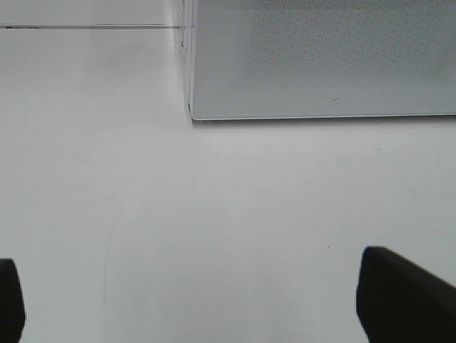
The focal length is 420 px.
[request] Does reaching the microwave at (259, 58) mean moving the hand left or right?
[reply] For the microwave at (259, 58), it's right.
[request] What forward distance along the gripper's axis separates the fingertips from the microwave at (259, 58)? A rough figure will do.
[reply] Around 39 cm to go.
